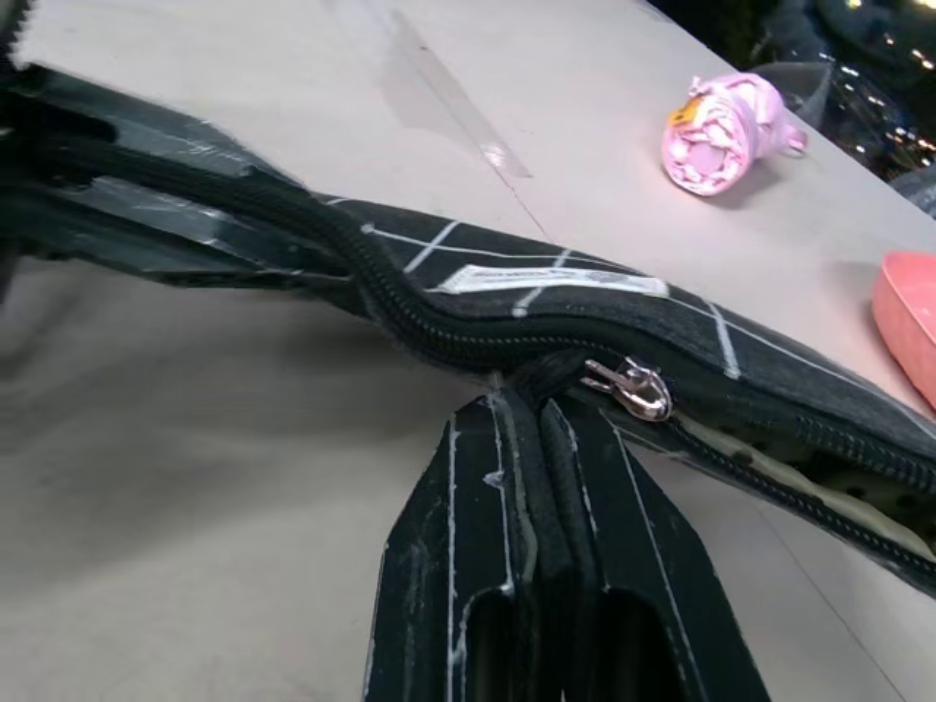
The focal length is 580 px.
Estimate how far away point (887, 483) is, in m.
0.090
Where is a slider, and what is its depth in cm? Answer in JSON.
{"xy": [632, 389], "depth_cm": 9.1}
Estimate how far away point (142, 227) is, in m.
0.101
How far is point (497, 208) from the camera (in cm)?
27.9
